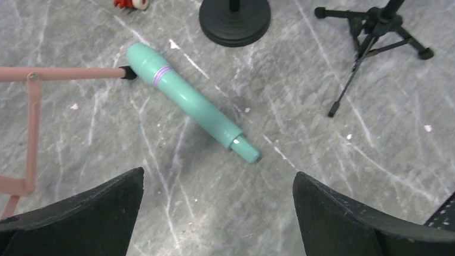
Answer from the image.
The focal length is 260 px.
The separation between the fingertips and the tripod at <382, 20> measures 0.285 m.
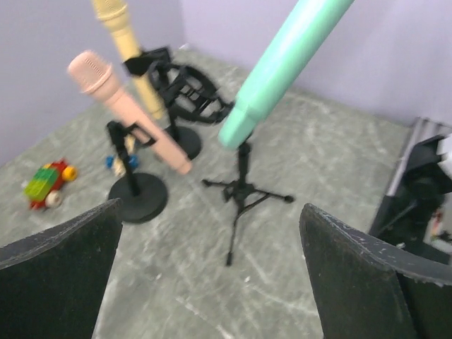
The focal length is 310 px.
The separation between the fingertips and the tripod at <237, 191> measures 0.347 m.
